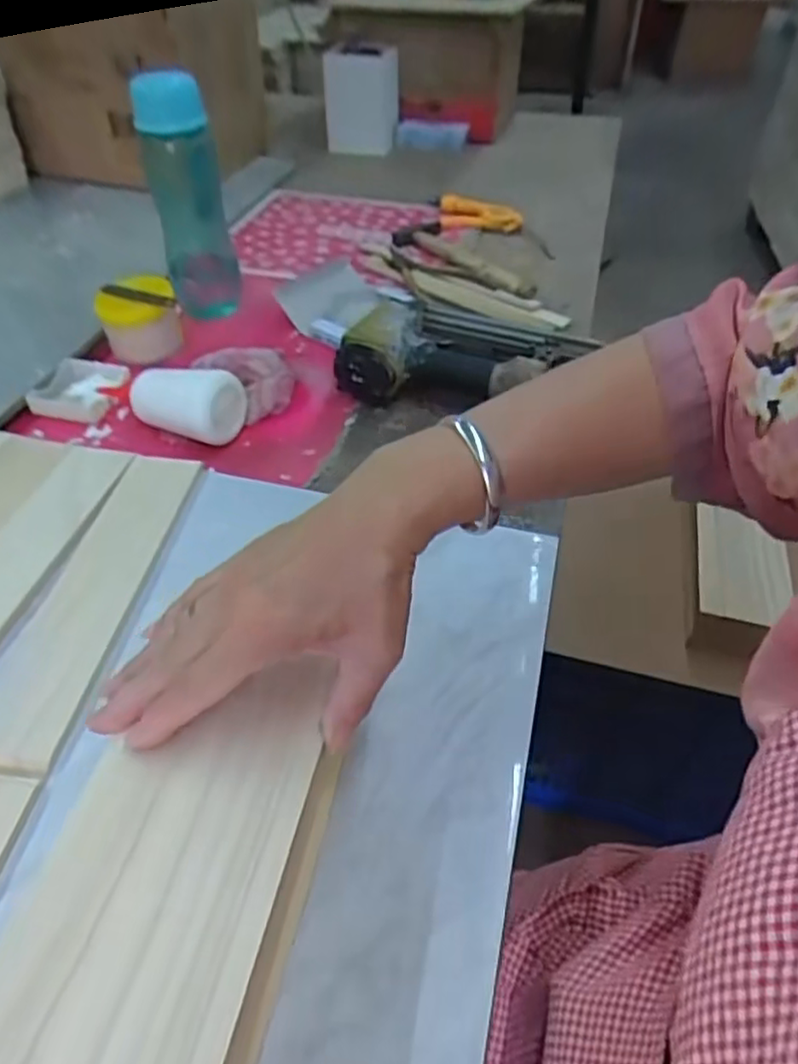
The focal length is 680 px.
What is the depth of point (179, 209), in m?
0.69
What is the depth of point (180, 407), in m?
0.60
